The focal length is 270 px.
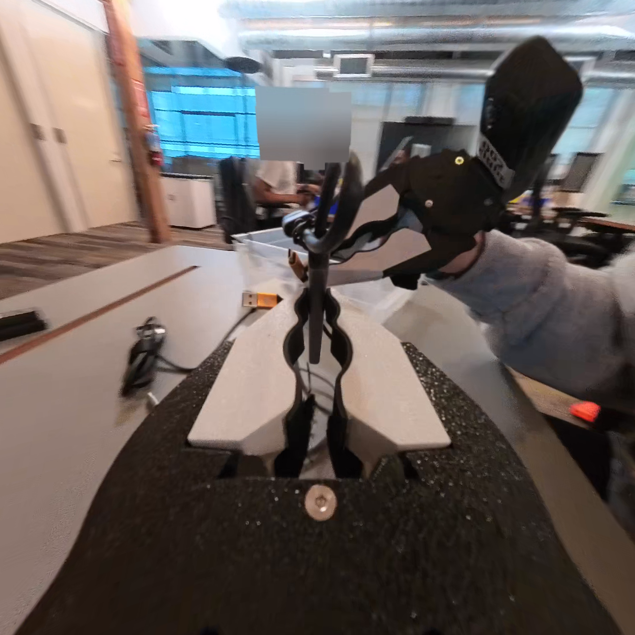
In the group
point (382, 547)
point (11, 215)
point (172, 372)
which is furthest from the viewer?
point (11, 215)

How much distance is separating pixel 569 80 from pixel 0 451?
0.42 m

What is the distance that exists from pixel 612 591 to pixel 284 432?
0.792 feet

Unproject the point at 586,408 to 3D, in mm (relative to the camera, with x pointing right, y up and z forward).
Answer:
(1200, -407, 1190)

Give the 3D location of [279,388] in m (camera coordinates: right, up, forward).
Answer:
(-0.011, -0.021, 0.077)

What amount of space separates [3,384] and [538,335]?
1.796ft

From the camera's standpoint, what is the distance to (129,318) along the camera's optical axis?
0.40m

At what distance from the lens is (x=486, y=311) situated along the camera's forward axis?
291mm

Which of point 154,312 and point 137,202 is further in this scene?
point 137,202

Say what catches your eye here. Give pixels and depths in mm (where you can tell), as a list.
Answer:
- orange plug (297,266): 203 mm
- dark hub (315,309): 129 mm
- gray table (79,371): 291 mm
- gray sleeve (536,309): 263 mm
- clear plastic bin (261,240)

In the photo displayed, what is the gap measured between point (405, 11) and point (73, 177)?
4852 millimetres

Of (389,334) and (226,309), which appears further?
(226,309)

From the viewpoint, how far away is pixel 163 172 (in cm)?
483.3

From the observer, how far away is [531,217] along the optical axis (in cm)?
214.8

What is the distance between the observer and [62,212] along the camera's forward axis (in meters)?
3.44

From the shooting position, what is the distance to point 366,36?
3984 mm

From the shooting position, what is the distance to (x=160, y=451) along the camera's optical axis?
62mm

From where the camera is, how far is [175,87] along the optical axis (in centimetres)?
479.1
